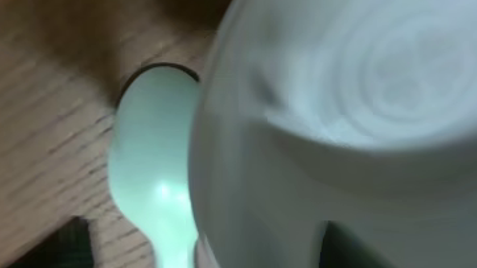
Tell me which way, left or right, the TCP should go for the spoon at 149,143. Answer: Left
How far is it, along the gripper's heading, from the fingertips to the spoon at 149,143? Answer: 0.028 m
